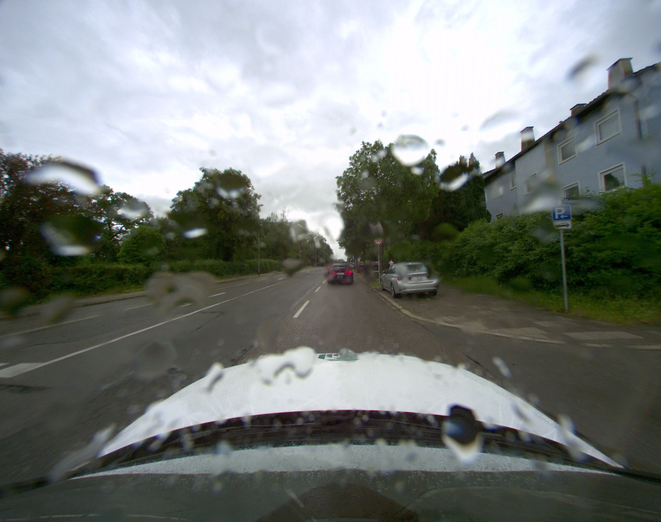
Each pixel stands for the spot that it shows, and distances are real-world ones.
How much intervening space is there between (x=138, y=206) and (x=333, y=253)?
152ft

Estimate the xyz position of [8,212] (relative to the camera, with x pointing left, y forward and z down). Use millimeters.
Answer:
(13429, 10166, -1919)

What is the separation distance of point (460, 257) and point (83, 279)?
20460mm

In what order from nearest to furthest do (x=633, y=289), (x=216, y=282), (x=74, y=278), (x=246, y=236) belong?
1. (x=633, y=289)
2. (x=74, y=278)
3. (x=216, y=282)
4. (x=246, y=236)

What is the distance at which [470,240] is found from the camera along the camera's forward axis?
12132 mm

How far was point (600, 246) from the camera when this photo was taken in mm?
6359

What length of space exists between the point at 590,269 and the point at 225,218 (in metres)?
30.4

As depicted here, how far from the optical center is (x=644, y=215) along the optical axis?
5910 mm

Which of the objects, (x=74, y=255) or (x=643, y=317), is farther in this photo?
(x=74, y=255)

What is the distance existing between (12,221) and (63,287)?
3.97 meters

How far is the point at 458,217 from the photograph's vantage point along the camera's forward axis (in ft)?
58.3

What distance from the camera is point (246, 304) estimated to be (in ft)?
29.6

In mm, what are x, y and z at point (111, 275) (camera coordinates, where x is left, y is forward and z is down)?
(14098, 15588, 997)

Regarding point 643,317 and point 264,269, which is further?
point 264,269

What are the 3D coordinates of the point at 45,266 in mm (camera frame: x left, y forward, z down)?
(13127, 11197, 331)

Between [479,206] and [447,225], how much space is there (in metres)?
2.75

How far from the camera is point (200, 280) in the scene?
77.2ft

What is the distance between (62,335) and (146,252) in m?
15.3

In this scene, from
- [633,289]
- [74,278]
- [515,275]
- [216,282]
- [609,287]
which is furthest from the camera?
[216,282]

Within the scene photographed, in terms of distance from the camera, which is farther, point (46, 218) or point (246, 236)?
point (246, 236)

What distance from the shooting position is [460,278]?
1351cm

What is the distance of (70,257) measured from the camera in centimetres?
1420

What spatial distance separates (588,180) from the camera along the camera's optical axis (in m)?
13.5
